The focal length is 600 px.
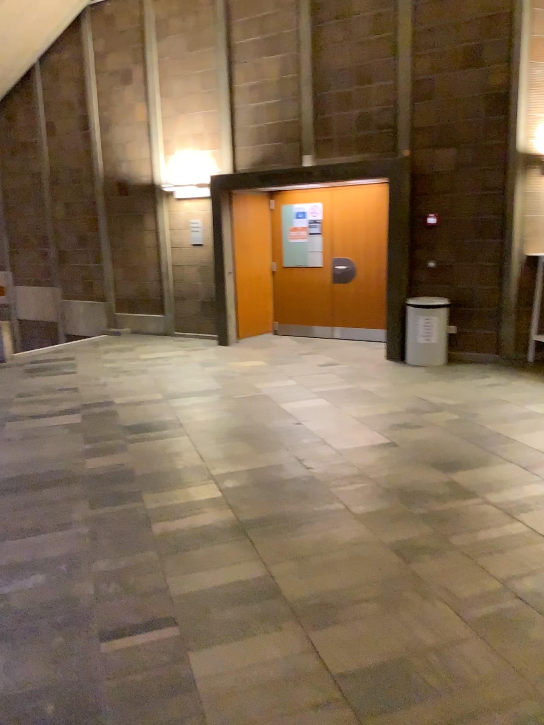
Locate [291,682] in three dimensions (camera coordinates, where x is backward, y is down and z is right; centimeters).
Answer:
(-205, 112, 7)

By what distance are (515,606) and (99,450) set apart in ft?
9.48

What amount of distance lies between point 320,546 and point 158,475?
51.7 inches

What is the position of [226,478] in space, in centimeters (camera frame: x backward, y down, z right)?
(-374, 77, -27)

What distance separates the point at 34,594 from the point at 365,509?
169cm

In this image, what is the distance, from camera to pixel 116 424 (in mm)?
4805

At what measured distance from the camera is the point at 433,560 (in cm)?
276

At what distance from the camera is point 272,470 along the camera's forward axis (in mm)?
3857

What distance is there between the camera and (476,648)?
86.0 inches

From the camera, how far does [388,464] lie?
390 cm

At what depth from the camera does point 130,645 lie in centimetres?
225

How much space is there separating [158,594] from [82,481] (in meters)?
1.40

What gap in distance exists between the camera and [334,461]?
3969 millimetres

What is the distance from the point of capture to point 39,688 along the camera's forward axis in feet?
6.77

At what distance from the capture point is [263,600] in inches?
98.6

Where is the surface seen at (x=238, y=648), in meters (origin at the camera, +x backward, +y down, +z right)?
(-2.22, 1.08, -0.12)

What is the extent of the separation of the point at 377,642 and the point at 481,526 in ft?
3.56
